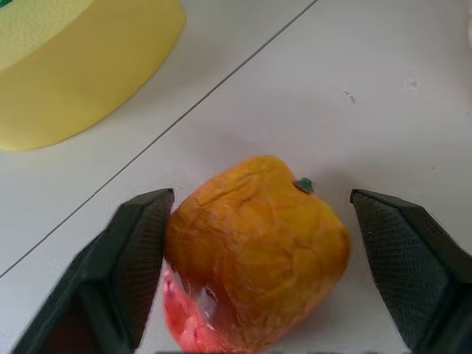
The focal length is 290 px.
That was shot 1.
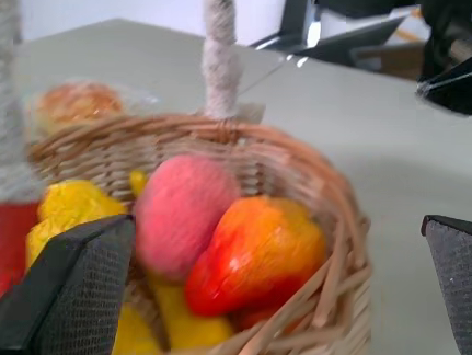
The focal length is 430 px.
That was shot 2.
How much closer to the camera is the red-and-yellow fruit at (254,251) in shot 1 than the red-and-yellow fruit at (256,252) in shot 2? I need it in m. 0.111 m
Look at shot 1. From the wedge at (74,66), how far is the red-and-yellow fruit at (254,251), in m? 0.134 m
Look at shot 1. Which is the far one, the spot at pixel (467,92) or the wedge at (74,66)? the wedge at (74,66)
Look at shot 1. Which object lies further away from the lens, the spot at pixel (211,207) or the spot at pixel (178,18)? the spot at pixel (178,18)
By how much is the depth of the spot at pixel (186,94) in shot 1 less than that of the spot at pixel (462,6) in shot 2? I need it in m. 0.047 m
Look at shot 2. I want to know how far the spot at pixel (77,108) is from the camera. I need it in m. 0.454 m
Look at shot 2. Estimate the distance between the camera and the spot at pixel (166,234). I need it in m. 0.213 m
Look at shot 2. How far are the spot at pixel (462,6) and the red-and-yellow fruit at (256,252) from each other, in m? 0.147 m
